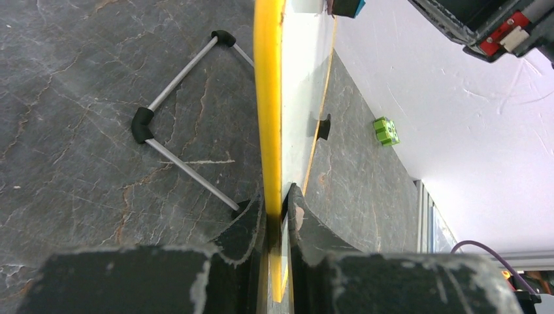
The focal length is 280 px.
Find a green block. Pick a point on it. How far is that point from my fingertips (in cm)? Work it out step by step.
Where the fingertips would meet: pixel (277, 193), depth ~ 14.9 cm
Green block: pixel (386, 129), depth ~ 52.0 cm
Ahead = object depth - fingertip depth = 52.0 - 14.9 = 37.1 cm
Right of the fingertips ~ 19.5 cm
Down from the fingertips ~ -7.0 cm
Distance = sqrt(ahead**2 + right**2 + down**2) = sqrt(37.1**2 + 19.5**2 + (-7.0)**2) = 42.5 cm
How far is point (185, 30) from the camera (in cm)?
25.2
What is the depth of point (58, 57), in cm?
17.0
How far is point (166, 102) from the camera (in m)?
0.216
